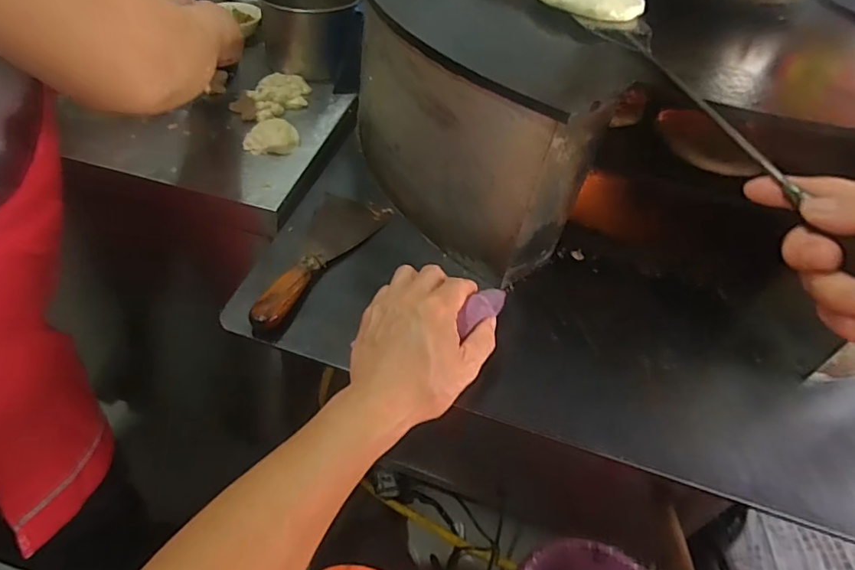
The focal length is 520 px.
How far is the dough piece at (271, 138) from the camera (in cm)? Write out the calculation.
Edge pixels: (243, 140), (299, 140)
Actual size ≈ 7.1 cm
Size in the image = 299 − 243 = 56 px
Distance = focal length × actual size / size in the image = 520 × 7.1 / 56 = 65.9 cm
